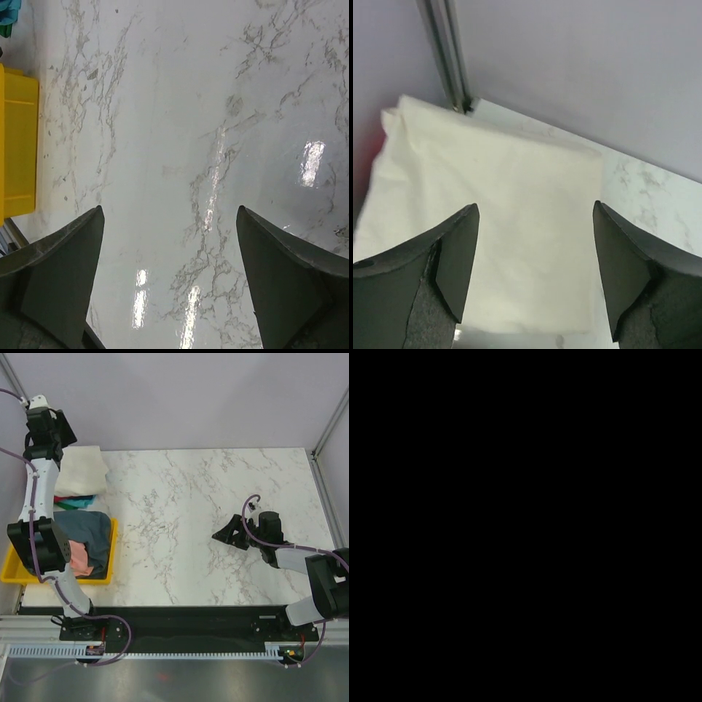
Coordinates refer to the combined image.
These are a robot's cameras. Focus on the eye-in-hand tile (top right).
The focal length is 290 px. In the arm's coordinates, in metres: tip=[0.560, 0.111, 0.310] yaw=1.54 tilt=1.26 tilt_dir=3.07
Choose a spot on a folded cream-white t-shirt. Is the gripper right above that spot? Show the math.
Folded cream-white t-shirt: pixel (489, 210)
Going straight down, the gripper lands at: (516, 252)
Offset right in the picture ≈ -0.030 m
Offset up in the picture ≈ 0.042 m
Picture right, in the arm's axes = (cos(yaw), sin(yaw)) = (cos(1.54), sin(1.54)) = (0.031, 1.000)
Picture up, in the arm's axes = (-sin(yaw), cos(yaw)) = (-1.000, 0.031)
Move = offset right × picture right + offset up × picture up = -0.030 × (0.031, 1.000) + 0.042 × (-1.000, 0.031) = (-0.043, -0.029) m
Goal = tip + move = (0.560, 0.111) + (-0.043, -0.029) = (0.517, 0.082) m
Distance to move = √((-0.043)² + (-0.029)²) = 0.052 m
Lined up (within 0.02 m)? 0.052 ≥ 0.02, so no
